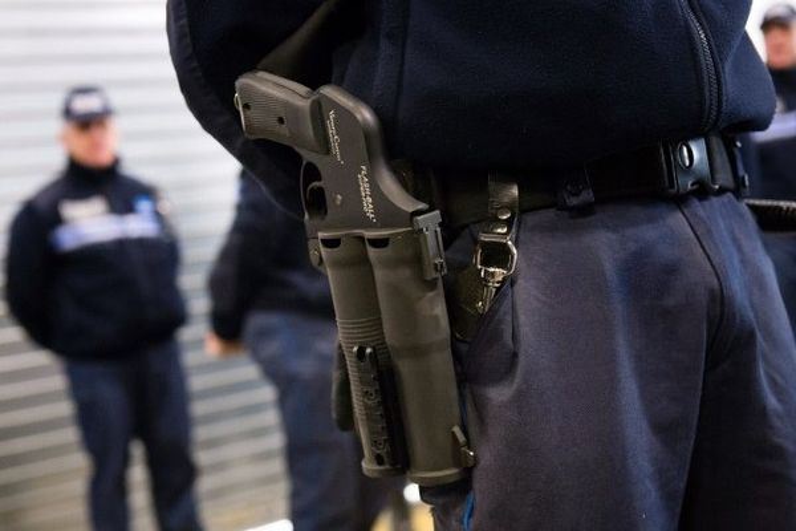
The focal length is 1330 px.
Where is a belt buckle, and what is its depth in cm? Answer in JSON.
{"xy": [689, 167], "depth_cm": 112.0}
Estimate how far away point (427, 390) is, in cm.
110.3
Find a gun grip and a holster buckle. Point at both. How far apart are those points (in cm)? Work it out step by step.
Gun grip: pixel (280, 112), depth ~ 114.1 cm
Holster buckle: pixel (492, 266), depth ~ 108.4 cm
Offset across the image ~ 22.2 cm
Depth offset = 114.1 - 108.4 = 5.7 cm
Distance = sqrt(offset across the image**2 + depth offset**2) = sqrt(22.2**2 + 5.7**2) = 22.9 cm
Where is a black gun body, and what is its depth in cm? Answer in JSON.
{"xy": [372, 275], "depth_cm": 112.6}
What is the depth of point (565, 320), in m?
1.065
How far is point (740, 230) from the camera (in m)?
1.181
